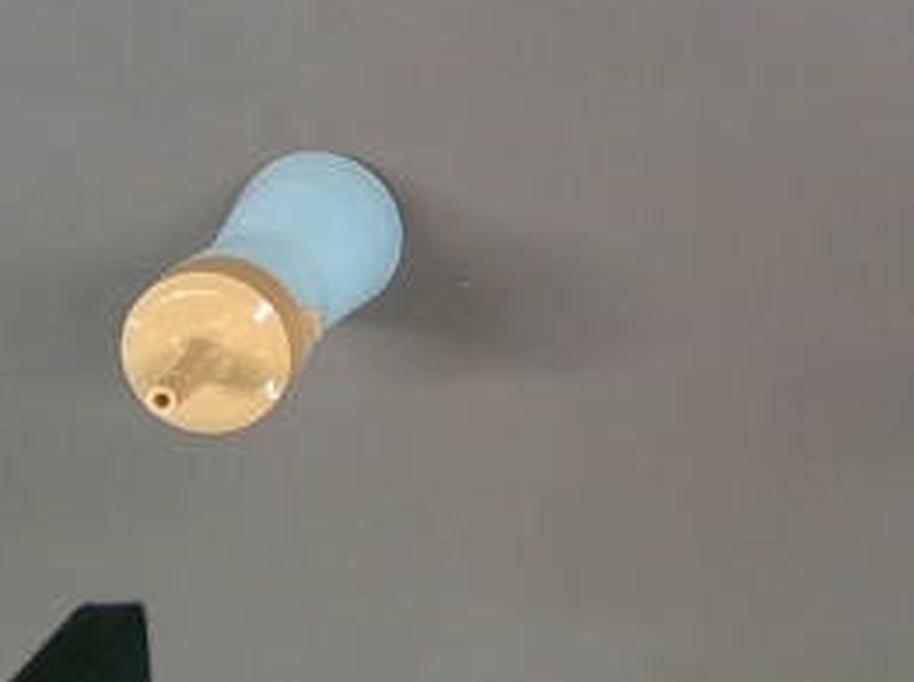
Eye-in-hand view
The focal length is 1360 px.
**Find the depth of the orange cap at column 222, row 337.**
approximately 412 millimetres

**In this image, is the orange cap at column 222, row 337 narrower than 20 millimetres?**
no

